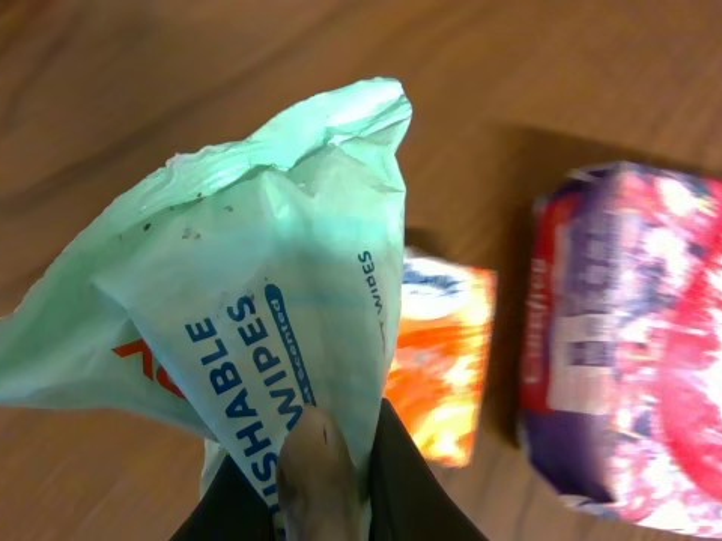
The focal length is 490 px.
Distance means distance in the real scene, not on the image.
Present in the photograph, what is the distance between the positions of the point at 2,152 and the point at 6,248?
0.133ft

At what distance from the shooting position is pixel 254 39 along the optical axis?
0.22 metres

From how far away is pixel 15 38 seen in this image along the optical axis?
7.53 inches

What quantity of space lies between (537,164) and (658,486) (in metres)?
0.14

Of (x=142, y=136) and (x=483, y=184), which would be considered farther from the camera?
(x=483, y=184)

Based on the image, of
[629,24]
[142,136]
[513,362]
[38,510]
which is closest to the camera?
[38,510]

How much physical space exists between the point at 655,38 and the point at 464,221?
0.16 m

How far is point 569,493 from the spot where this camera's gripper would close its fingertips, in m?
0.13

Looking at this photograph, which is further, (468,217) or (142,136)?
(468,217)

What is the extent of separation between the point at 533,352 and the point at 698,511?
71mm

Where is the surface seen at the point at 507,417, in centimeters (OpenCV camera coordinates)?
(6.2, 6.3, 21.5)

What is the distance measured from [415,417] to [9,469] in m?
0.15

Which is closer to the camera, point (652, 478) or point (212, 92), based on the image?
point (652, 478)

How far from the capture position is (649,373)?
0.579 ft

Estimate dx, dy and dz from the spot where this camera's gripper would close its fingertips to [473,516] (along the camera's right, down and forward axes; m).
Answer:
(0.055, 0.065, 0.108)

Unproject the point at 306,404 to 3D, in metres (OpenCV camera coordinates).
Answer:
(-0.008, 0.020, 0.073)

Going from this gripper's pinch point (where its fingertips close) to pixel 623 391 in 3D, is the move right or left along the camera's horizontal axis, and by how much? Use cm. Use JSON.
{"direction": "right", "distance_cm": 9.8}

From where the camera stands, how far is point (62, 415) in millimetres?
169

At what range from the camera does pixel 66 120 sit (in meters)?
0.19

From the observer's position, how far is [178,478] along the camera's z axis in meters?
0.17

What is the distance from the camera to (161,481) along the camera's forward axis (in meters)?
0.17

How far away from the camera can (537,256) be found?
0.723 ft

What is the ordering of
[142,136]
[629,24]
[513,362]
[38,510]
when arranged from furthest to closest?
1. [629,24]
2. [513,362]
3. [142,136]
4. [38,510]

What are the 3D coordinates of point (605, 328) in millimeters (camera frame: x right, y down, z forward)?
(84, 20, 178)

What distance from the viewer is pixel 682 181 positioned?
0.20m

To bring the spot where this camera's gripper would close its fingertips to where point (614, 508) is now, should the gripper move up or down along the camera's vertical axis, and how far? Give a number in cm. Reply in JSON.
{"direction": "down", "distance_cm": 4.4}

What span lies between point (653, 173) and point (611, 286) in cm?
5.0
